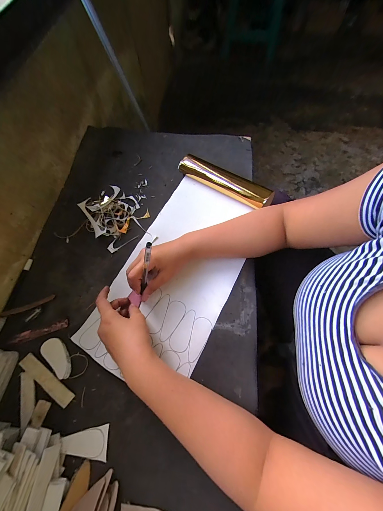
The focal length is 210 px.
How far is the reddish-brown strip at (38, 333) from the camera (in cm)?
37.1
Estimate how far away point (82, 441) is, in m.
0.30
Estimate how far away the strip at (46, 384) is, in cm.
33.9
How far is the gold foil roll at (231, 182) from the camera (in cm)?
47.3
